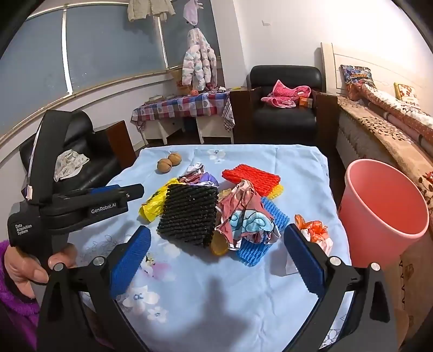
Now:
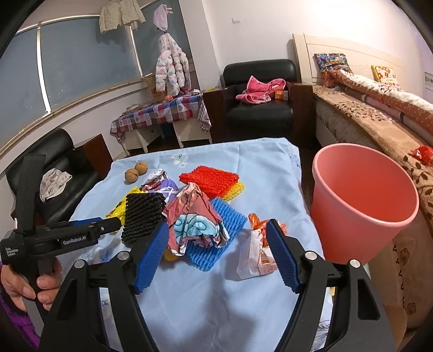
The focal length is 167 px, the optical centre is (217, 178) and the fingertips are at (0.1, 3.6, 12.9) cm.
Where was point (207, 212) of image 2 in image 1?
[263, 210]
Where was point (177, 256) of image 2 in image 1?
[229, 251]
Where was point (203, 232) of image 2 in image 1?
[263, 228]
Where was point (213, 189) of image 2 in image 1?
[260, 188]
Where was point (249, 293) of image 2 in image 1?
[293, 288]
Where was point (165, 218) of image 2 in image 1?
[218, 212]
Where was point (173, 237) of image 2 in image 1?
[230, 231]
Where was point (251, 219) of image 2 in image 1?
[297, 219]
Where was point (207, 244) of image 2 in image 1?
[259, 240]
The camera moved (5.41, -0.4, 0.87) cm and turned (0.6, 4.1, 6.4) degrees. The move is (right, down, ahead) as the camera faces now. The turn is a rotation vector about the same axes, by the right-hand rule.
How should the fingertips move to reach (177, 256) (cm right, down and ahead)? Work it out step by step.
Same point in image 1: (229, 251)
Lens distortion: too large to triangulate
Estimated depth ≈ 18.1 cm
Right of the camera ≈ -4.7 cm
Down from the camera ≈ 9.4 cm
From the fingertips = (right, down, depth) - fingertips = (-4.7, 9.4, 18.1) - (0.1, 3.6, 12.9) = (-4.8, 5.8, 5.2) cm
Between the fingers? no
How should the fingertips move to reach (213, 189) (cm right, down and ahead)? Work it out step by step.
Same point in image 1: (260, 188)
Lens distortion: small
Corrected for the turn = (260, 188) rotated by (-0.6, -4.1, -6.4) degrees = (248, 185)
Disparity in x = 248 - 213 = 35 px
Pixels from centre = 248 - 217 = 31 px
Depth = (focal length × move right - pixels from centre × move ahead) / disparity = (167 × 5.41 - 31 × 0.87) / 35 = (903.47 - 26.97) / 35 = 876.5 / 35 = 25.0 cm
Right of the camera = (x - centre x) × depth / focal length = (213 - 217) × 25.0 / 167 = -0.6 cm
Down from the camera = (y - centre y) × depth / focal length = (189 - 178) × 25.0 / 167 = 1.6 cm
From the fingertips = (right, down, depth) - fingertips = (-0.6, 1.6, 25.0) - (0.1, 3.6, 12.9) = (-0.7, -2.0, 12.1) cm
Between the fingers? no
